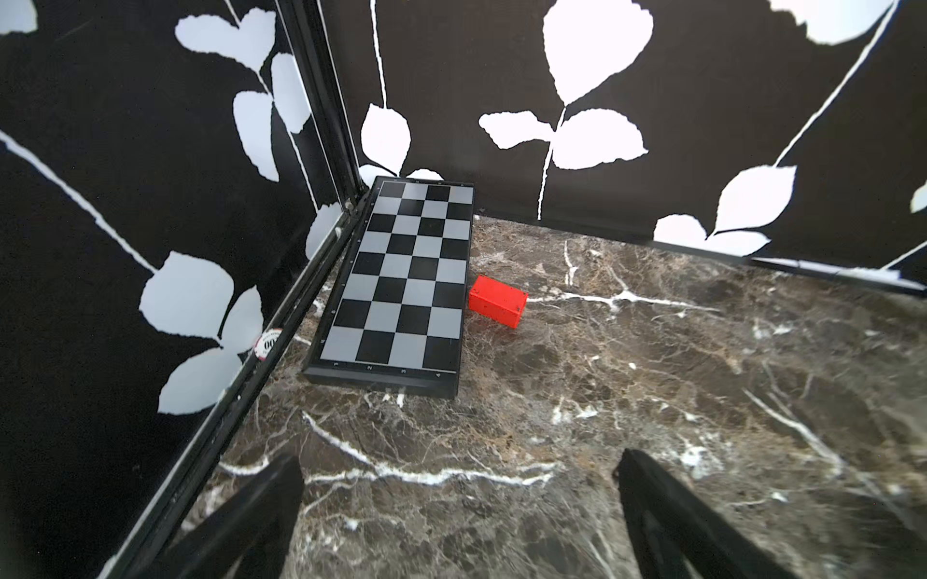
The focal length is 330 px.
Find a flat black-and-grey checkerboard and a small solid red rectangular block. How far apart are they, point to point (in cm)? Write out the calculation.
Flat black-and-grey checkerboard: pixel (400, 280), depth: about 35.6 cm
Small solid red rectangular block: pixel (498, 300), depth: about 34.3 cm
Difference across the image: about 10.7 cm
Depth difference = 35.6 - 34.3 = 1.3 cm
Total distance = sqrt(difference across the image^2 + depth difference^2) = sqrt(10.7^2 + 1.3^2) = 10.8 cm
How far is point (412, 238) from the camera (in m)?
0.395
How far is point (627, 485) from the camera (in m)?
0.091
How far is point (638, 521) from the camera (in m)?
0.086
